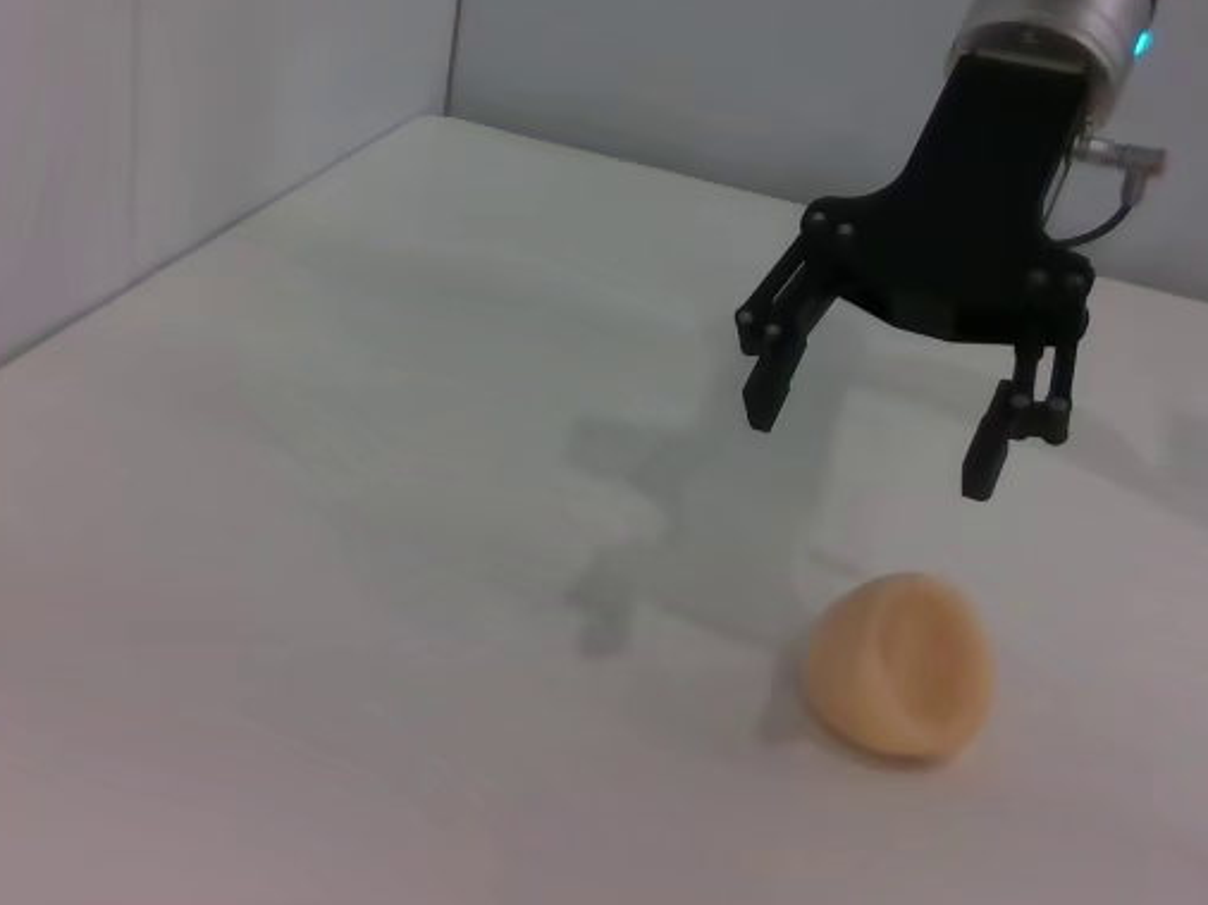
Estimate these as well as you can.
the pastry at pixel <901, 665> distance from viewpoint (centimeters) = 44.5
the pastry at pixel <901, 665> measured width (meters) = 0.057
